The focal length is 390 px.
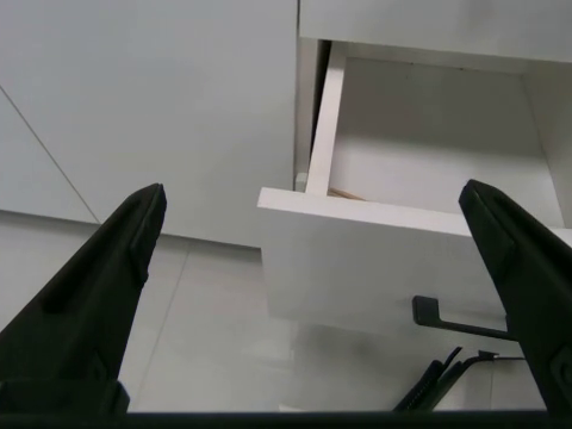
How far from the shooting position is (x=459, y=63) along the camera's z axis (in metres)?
0.611

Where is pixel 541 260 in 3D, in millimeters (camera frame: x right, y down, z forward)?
(62, 11, 93)

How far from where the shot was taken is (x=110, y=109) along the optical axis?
1.579 ft

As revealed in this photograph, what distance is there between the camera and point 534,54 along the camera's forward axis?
0.347m

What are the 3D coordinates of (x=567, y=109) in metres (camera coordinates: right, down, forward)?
(0.357, -0.134, 0.487)

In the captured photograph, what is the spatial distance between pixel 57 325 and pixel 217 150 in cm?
44.6

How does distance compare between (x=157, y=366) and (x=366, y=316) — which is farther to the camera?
(x=157, y=366)

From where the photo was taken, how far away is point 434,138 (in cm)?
53.7

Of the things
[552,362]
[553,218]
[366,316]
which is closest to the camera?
[552,362]

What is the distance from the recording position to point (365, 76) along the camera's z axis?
61.1 centimetres

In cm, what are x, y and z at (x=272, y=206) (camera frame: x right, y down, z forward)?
(-0.9, -0.5, 24.1)

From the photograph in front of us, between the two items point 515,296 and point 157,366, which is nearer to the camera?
point 515,296

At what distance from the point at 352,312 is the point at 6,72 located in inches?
19.11

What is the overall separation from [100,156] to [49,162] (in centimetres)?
9.8

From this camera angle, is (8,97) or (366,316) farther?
(8,97)

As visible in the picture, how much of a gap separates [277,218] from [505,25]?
0.881 ft

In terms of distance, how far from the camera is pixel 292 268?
0.997 feet

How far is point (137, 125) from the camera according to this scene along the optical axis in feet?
1.625

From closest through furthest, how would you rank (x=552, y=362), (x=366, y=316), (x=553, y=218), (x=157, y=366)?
(x=552, y=362)
(x=366, y=316)
(x=553, y=218)
(x=157, y=366)

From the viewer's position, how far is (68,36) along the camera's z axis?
0.410 metres

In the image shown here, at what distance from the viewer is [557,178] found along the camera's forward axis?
19.33 inches

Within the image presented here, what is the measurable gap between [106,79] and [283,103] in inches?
8.09

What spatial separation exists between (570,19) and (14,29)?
1.760ft
